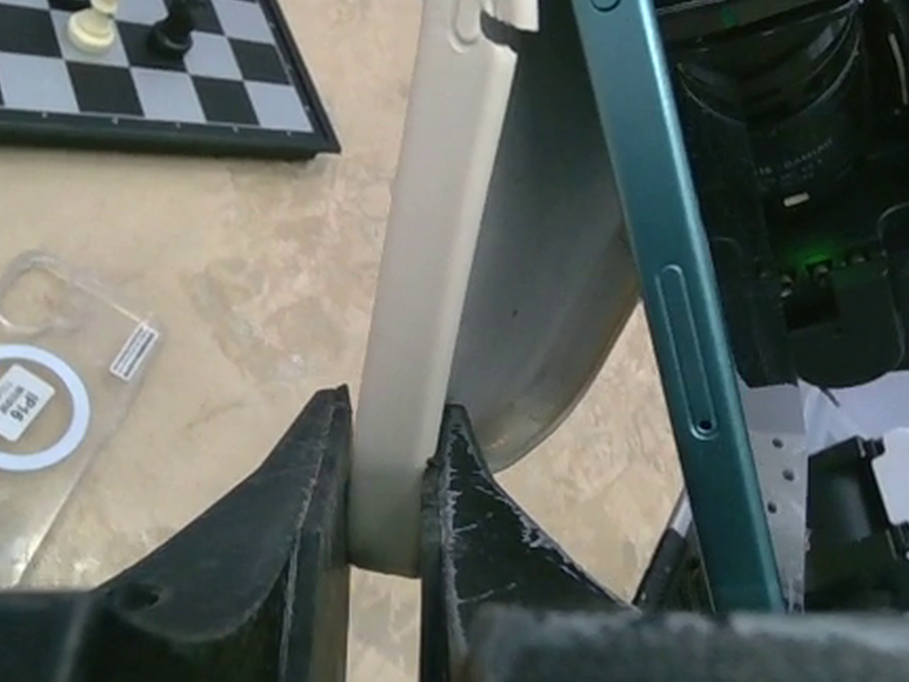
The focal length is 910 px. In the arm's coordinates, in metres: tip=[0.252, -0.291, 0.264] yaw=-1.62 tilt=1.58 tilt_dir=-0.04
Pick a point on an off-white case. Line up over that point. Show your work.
Off-white case: pixel (436, 175)
Where the gripper would land: (388, 417)
Offset right in the image: about -0.022 m (measured in the arm's xy plane; from this camera angle, the point appears right of the landing spot)
Offset up in the image: about -0.002 m
Image right, in the arm's axes = (cos(yaw), sin(yaw)) = (cos(-1.62), sin(-1.62)) = (-0.049, -0.999)
Image up, in the arm's axes = (-sin(yaw), cos(yaw)) = (0.999, -0.049)
Move = offset right * image right + offset up * image up = -0.022 * (-0.049, -0.999) + (-0.002) * (0.999, -0.049) = (-0.001, 0.022) m
New position = tip + move = (0.252, -0.291) + (-0.001, 0.022) = (0.251, -0.269) m
Length of the move = sqrt((-0.001)^2 + 0.022^2) = 0.022 m
Already lined up (within 0.02 m)? 0.022 >= 0.02, so no
